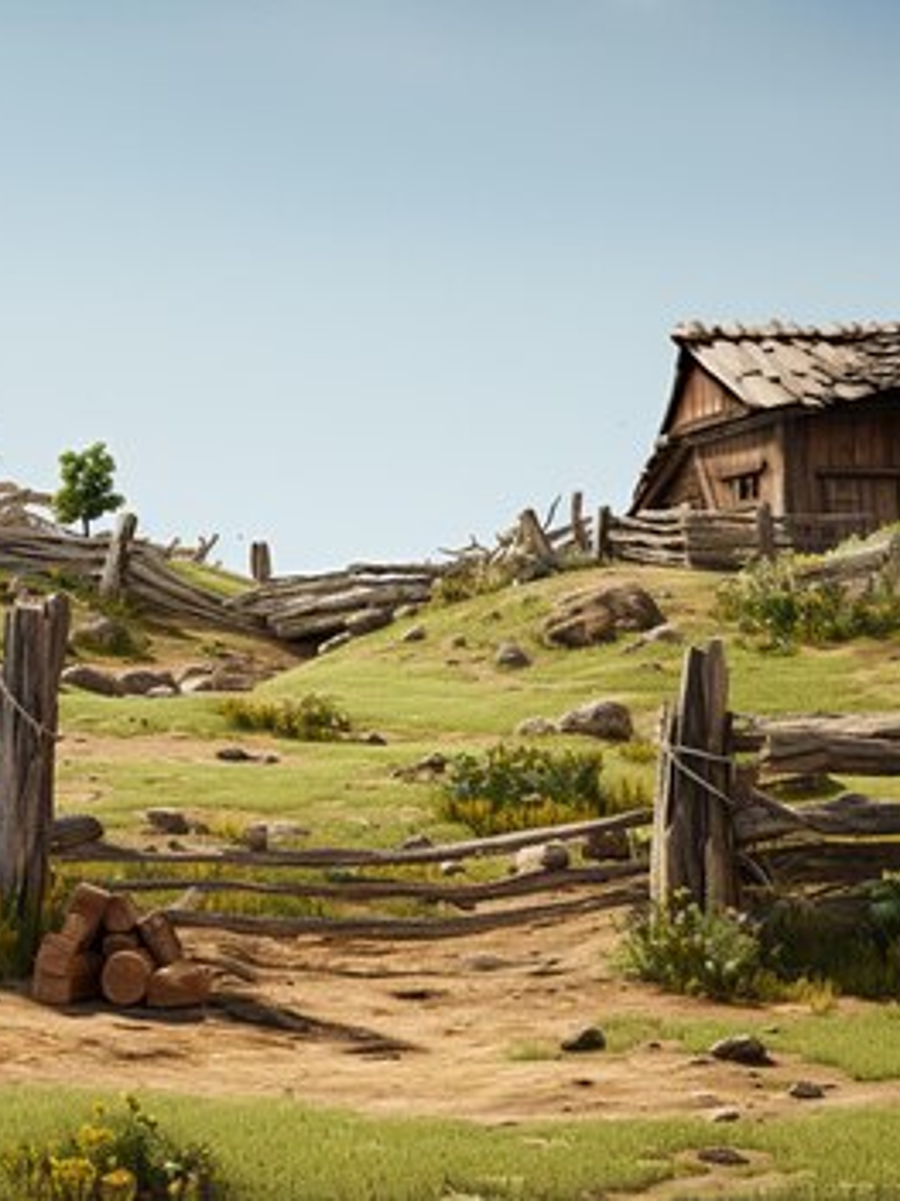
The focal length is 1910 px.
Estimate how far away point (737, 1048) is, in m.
9.461
